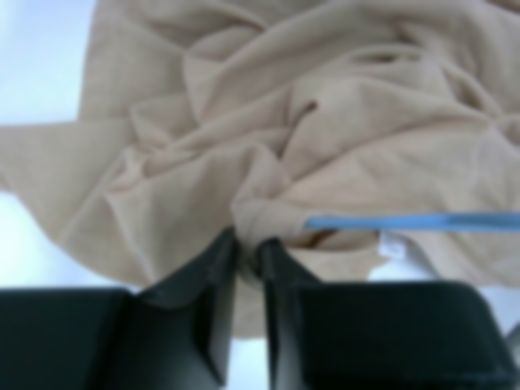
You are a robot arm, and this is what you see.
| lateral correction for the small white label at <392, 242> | right |
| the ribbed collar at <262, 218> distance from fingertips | 0.018 metres |
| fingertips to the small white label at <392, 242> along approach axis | 0.023 metres |
